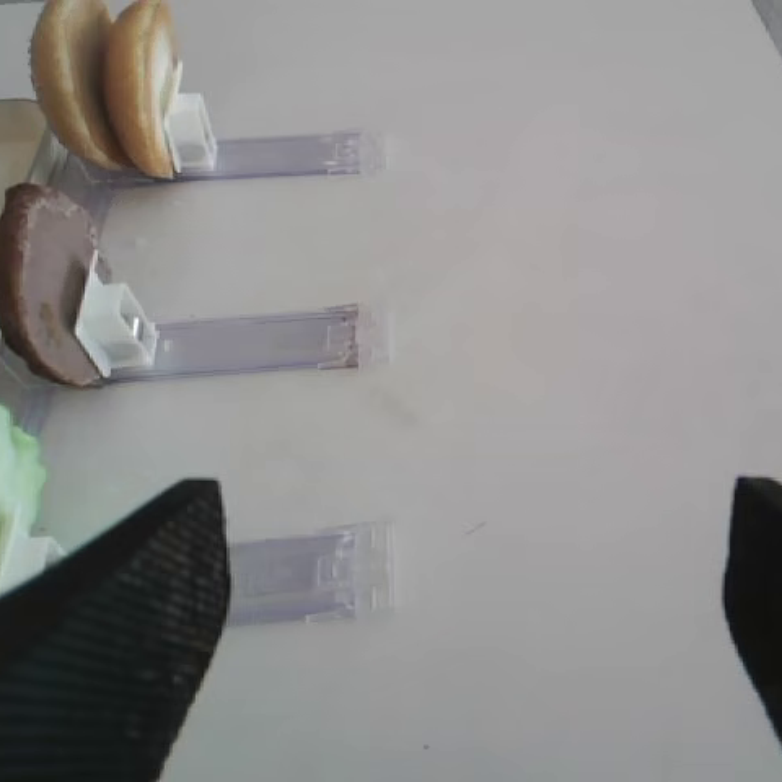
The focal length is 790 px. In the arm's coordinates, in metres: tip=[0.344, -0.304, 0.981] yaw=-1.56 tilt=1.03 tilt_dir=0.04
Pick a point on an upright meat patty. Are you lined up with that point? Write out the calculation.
Upright meat patty: pixel (43, 281)
Spot straight below the gripper: (493, 771)
Gap right in the image ~ -0.171 m
Gap up in the image ~ 0.160 m
Image right, in the arm's axes = (cos(yaw), sin(yaw)) = (cos(-1.56), sin(-1.56)) = (0.011, -1.000)
Image up, in the arm's axes = (-sin(yaw), cos(yaw)) = (1.000, 0.011)
Move = gap right * image right + gap up * image up = -0.171 * (0.011, -1.000) + 0.160 * (1.000, 0.011) = (0.158, 0.173) m
Target = tip + move = (0.344, -0.304) + (0.158, 0.173) = (0.502, -0.131) m
Distance to move = sqrt(0.158**2 + 0.173**2) = 0.234 m
Lined up (within 0.02 m)? 0.234 >= 0.02, so no
